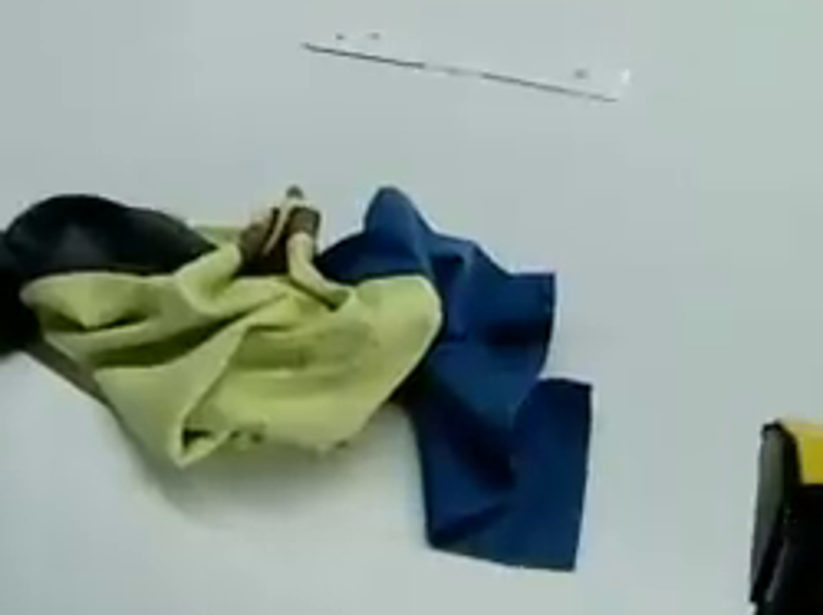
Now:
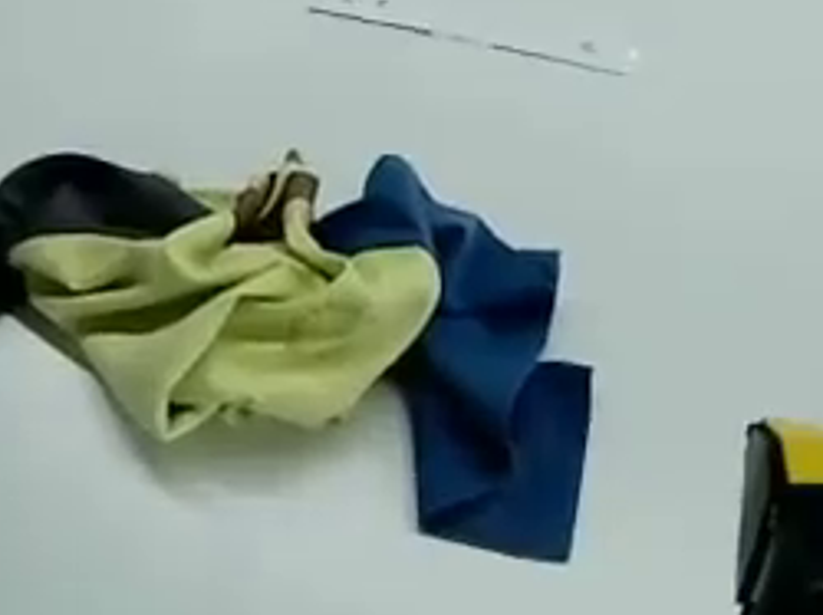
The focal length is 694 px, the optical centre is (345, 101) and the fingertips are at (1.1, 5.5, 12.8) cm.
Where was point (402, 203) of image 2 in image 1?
[401, 234]
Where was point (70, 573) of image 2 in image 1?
[87, 594]
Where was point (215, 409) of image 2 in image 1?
[227, 435]
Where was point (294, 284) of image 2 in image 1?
[300, 314]
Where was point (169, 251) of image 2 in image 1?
[178, 286]
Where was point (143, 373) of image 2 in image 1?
[156, 403]
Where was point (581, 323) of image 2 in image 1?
[578, 342]
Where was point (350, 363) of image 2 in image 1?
[356, 387]
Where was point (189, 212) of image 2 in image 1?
[195, 248]
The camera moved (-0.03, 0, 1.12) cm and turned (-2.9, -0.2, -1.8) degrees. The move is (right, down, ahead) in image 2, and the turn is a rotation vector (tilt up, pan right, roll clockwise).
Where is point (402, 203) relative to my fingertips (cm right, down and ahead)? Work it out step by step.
Match in image 1: (401, 234)
Lens distortion: small
Without the rotation = (401, 234) rotated by (2.9, 0.2, 1.8) degrees = (399, 200)
Disparity in x = 399 - 402 = -3 px, too small to triangulate
Depth ≈ 29.8 cm
Right of the camera = (x - centre x) × depth / focal length = (402 - 345) × 29.8 / 694 = 2.4 cm
Down from the camera = (y - centre y) × depth / focal length = (203 - 101) × 29.8 / 694 = 4.4 cm
Offset = (right, down, depth) - fingertips = (2.4, 4.4, 29.8) - (1.1, 5.5, 12.8) = (1.3, -1.1, 17.0) cm
Between the fingers? no
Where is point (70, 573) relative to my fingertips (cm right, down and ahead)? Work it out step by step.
Match in image 1: (87, 594)
Lens distortion: too large to triangulate
Depth ≈ 18.8 cm
Right of the camera ≈ -9.7 cm
Down from the camera ≈ 16.6 cm
Offset = (right, down, depth) - fingertips = (-9.7, 16.6, 18.8) - (1.1, 5.5, 12.8) = (-10.8, 11.1, 6.0) cm
Between the fingers? no
